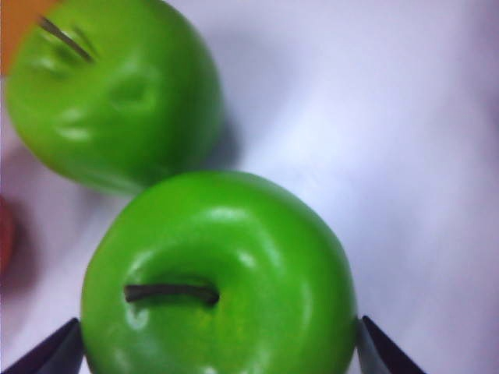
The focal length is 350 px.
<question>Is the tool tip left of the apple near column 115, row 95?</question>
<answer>No.</answer>
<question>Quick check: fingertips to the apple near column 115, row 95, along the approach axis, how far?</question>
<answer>Approx. 2.2 in.</answer>
